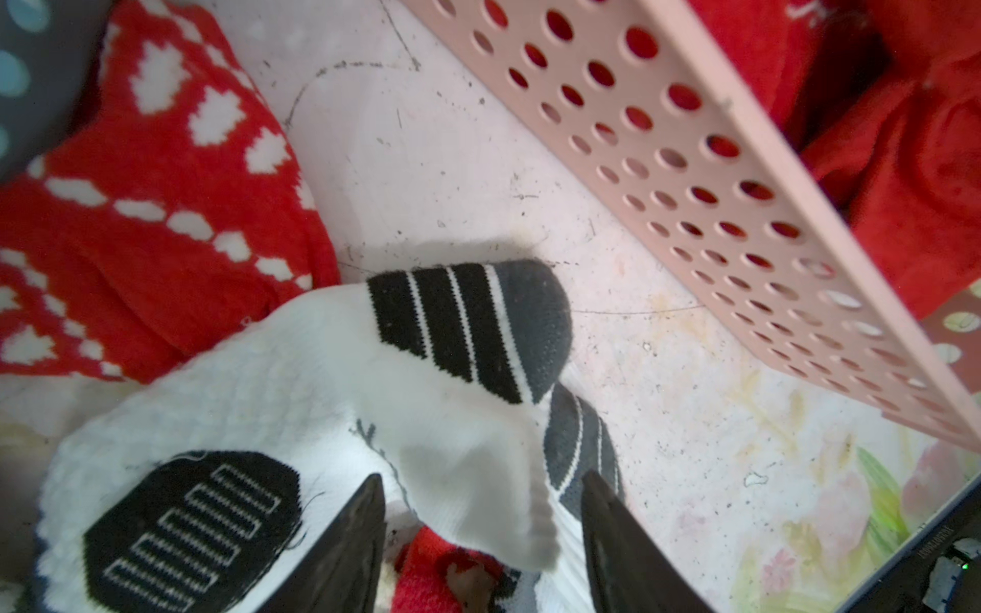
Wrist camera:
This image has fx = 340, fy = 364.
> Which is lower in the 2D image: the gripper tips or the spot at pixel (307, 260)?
the gripper tips
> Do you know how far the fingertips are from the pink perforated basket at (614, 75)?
10.6 centimeters
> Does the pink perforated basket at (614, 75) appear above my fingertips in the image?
yes
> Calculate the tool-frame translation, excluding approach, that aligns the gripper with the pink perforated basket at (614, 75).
right by 3.1 centimeters / up by 9.5 centimeters
